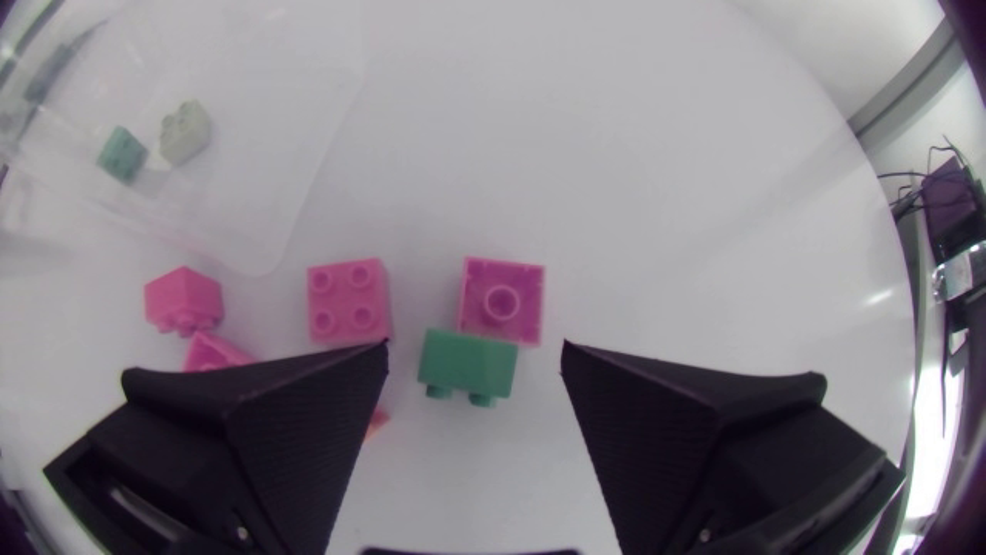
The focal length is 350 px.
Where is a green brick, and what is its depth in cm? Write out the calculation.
Position in the image: (467, 361)
Edge pixels: (420, 360), (511, 377)
Size in pixels = sqrt((511 - 420)^2 + (377 - 360)^2) = 93 px
Actual size ≈ 3.1 cm
Distance from the camera = focal length * actual size / size in pixels = 350 * 3.1 / 93 = 11.7 cm
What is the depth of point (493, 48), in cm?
20.0
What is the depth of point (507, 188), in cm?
16.8
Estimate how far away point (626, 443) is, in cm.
6.9
